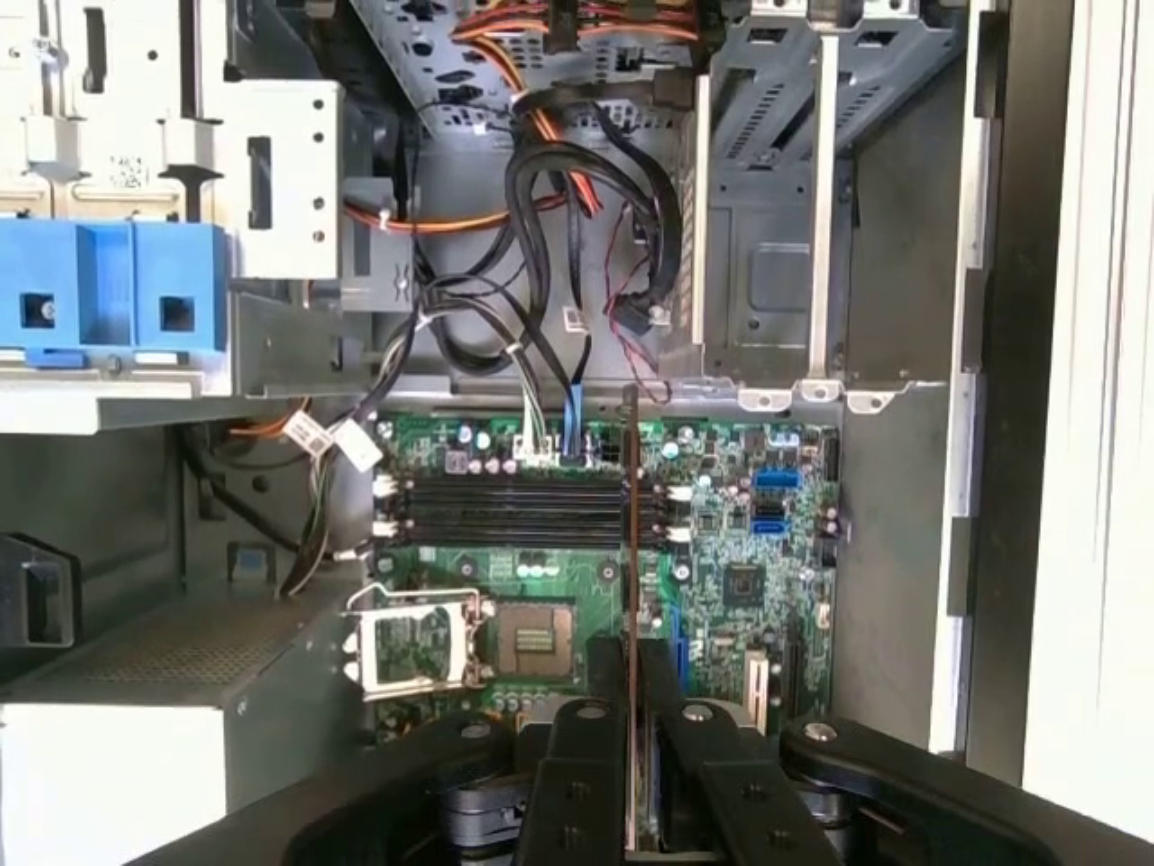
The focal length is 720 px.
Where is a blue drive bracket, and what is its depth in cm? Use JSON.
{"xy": [137, 287], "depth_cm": 21.4}
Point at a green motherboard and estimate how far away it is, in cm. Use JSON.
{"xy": [740, 542], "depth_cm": 37.5}
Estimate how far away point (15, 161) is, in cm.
22.1
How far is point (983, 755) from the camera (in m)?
0.22
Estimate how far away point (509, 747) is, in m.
0.11
